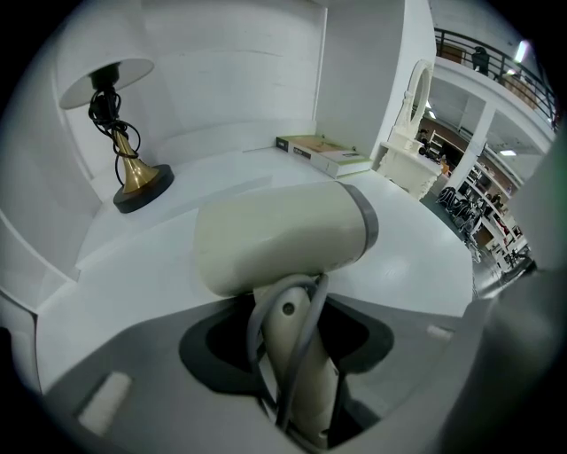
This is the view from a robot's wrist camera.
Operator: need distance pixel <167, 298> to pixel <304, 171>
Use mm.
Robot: 297 millimetres
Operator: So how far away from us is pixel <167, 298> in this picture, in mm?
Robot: 93 millimetres
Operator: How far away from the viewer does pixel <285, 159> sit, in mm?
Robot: 308 millimetres
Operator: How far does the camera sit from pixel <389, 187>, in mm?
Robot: 263 millimetres
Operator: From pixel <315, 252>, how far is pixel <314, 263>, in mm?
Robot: 8 millimetres
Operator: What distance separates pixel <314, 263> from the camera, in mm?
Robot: 70 millimetres
